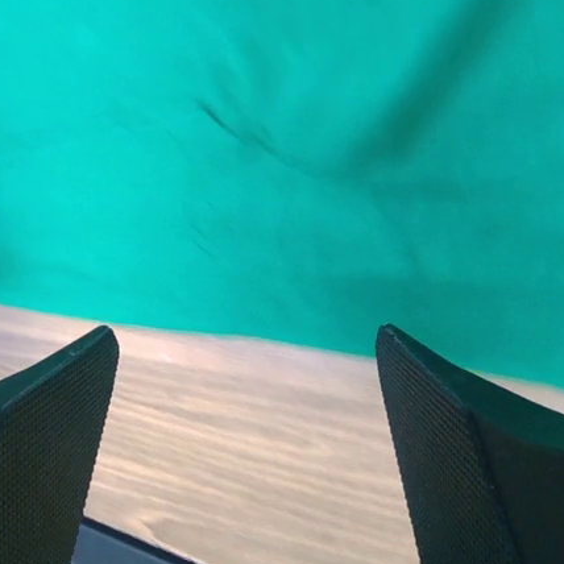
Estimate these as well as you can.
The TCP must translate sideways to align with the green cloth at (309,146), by 2.6 cm right.
